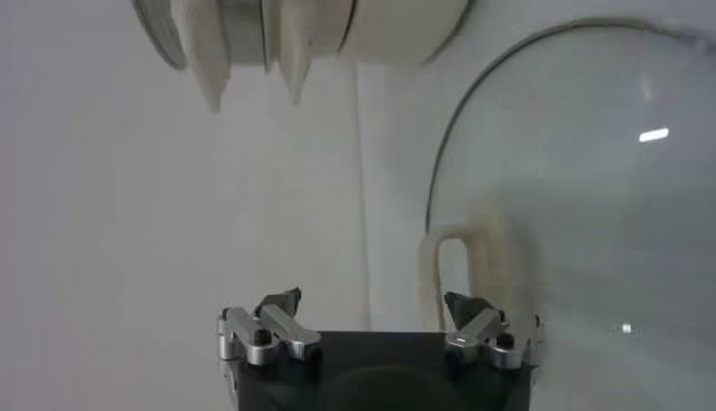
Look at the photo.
Input: How far does the spot at pixel (217, 20) lie from the point of view of this shot? Roughly is fine.
Output: 21 cm.
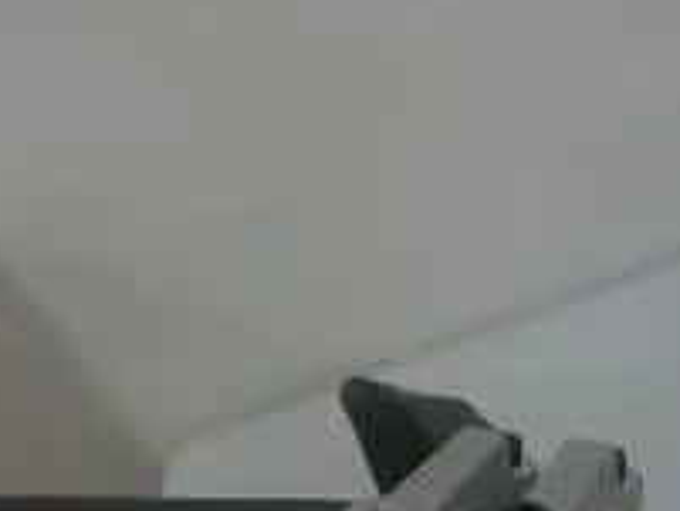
Input: How far does the spot at pixel (174, 137) lie from the point of view of this shot? Roughly is fine.
Output: 71 cm.
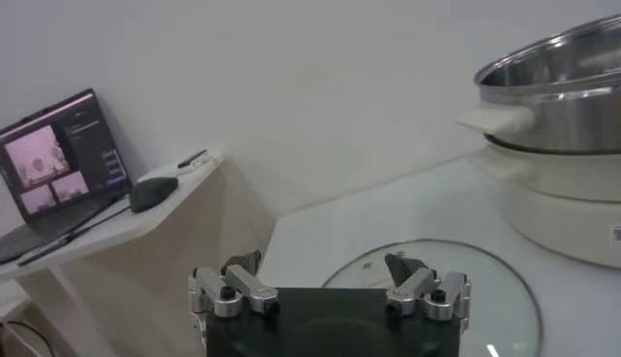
Input: How far does the spot at pixel (197, 194) lie from the point of view of this shot? Roughly is fine.
Output: 82 cm.
